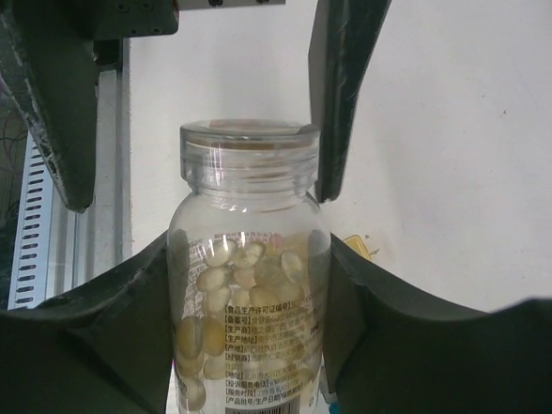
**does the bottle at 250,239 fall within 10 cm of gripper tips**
Yes

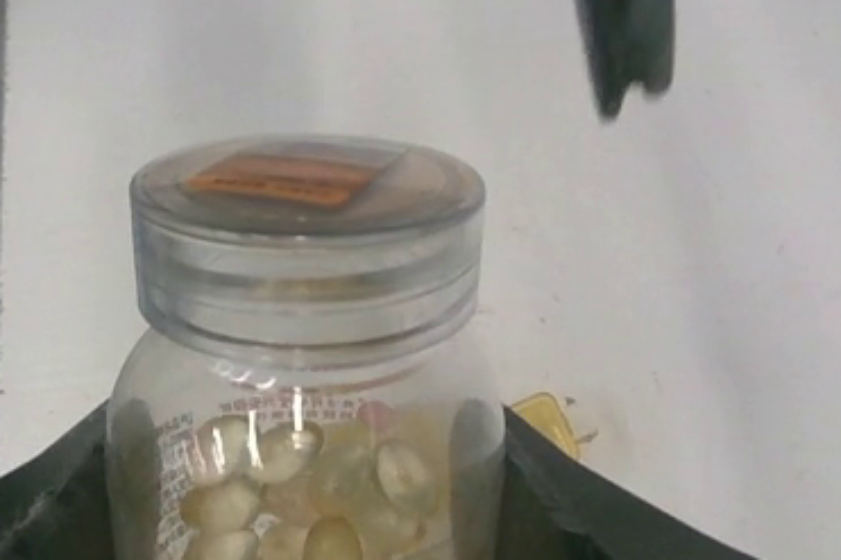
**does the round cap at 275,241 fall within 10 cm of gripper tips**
Yes

